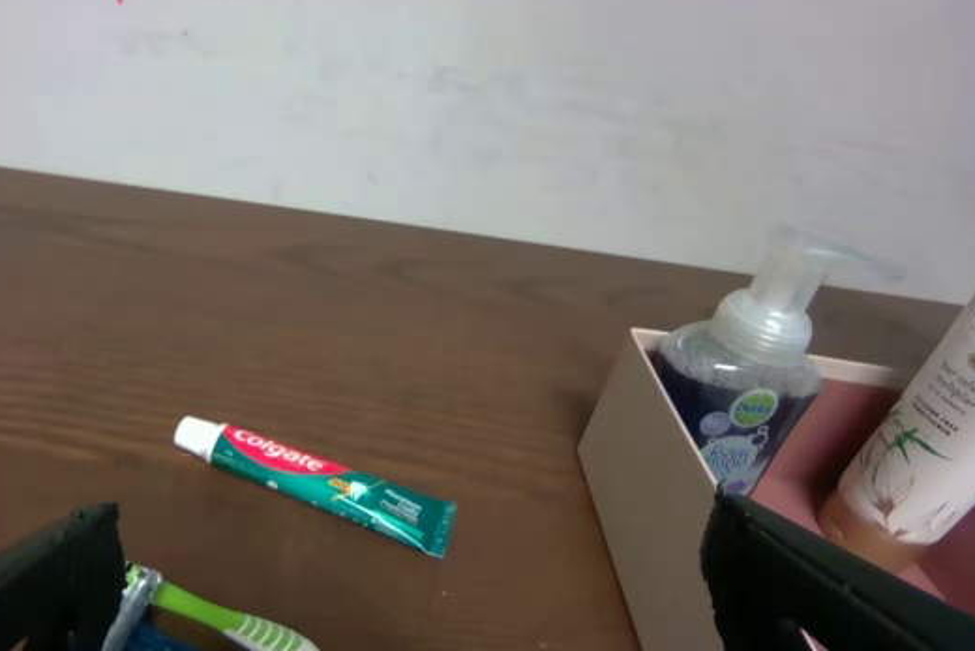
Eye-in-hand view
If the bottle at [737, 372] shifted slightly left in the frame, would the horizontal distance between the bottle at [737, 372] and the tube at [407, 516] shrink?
yes
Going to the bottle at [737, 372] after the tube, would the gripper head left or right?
right
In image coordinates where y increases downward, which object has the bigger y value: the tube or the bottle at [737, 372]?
the tube
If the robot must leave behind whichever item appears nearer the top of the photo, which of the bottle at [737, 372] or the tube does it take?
the tube
